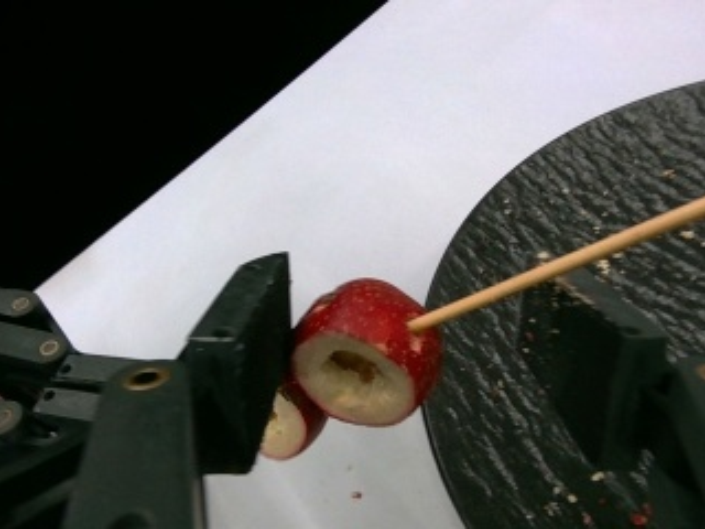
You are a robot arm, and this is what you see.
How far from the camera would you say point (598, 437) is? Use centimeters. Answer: Roughly 7.3 cm.
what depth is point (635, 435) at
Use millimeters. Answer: 71 mm or so.
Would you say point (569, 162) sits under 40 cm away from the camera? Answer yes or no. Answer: Yes
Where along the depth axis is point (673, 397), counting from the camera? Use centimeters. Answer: I'd estimate 6.4 cm.
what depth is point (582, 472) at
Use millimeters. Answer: 130 mm or so.
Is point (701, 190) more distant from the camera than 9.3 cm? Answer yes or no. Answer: Yes
